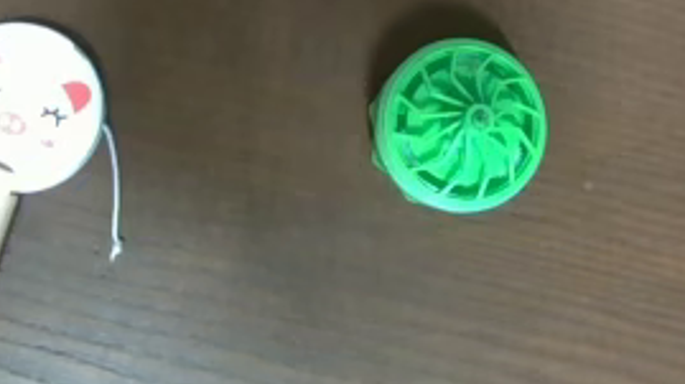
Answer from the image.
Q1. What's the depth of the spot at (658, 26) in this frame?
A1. 0.287 meters.

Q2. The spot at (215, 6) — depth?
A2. 0.260 meters.

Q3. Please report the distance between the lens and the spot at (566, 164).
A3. 0.280 meters.

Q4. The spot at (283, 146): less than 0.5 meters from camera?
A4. Yes.

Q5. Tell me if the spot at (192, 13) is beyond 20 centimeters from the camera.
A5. Yes.

